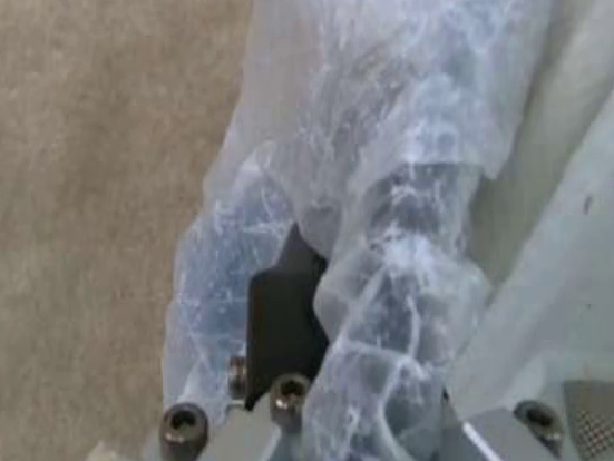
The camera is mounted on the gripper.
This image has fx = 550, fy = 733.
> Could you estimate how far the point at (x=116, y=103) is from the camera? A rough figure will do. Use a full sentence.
The range from the camera to the point at (x=116, y=103) is 0.43 meters.
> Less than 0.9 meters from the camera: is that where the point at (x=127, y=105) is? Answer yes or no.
yes
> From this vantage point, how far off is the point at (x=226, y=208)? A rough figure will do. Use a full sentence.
The point at (x=226, y=208) is at a depth of 0.15 meters.
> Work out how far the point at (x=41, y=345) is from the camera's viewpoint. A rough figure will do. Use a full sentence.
The depth of the point at (x=41, y=345) is 0.38 meters.
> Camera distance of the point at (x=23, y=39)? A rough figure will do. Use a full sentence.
From the viewpoint of this photo, the point at (x=23, y=39) is 0.44 meters away.
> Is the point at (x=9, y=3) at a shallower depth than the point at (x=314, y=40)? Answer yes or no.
no
